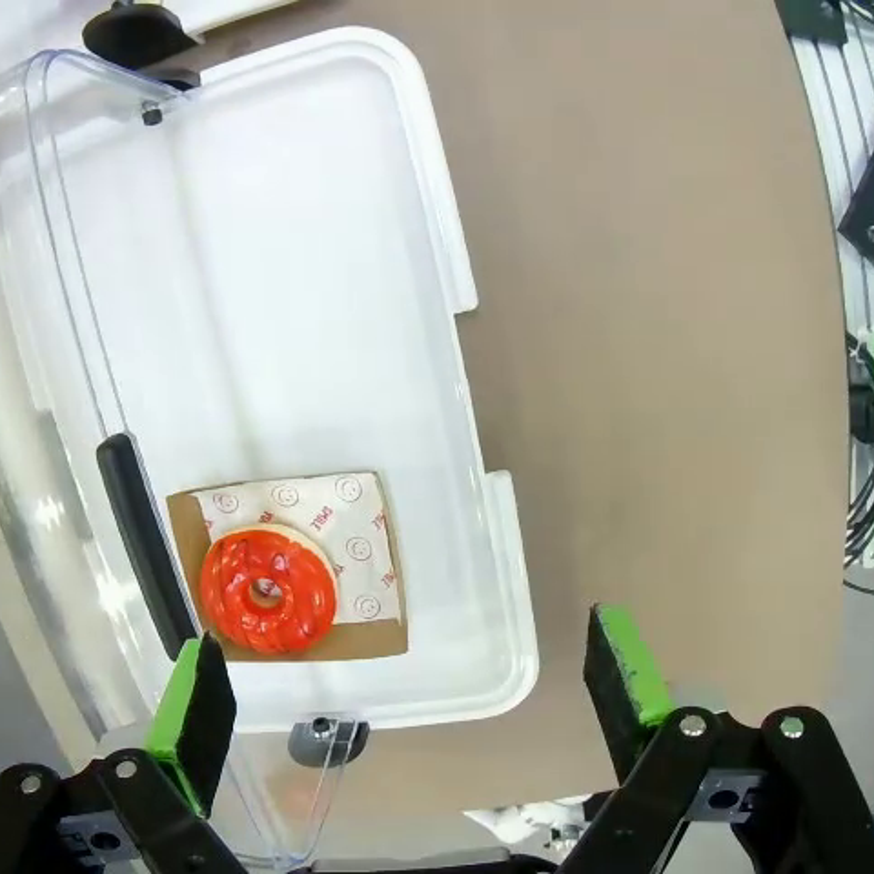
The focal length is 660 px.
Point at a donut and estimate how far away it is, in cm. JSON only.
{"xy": [268, 581], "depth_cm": 42.1}
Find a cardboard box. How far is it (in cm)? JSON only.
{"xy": [354, 641], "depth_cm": 43.9}
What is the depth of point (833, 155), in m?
0.427
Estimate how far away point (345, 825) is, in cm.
51.7
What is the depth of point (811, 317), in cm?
34.8
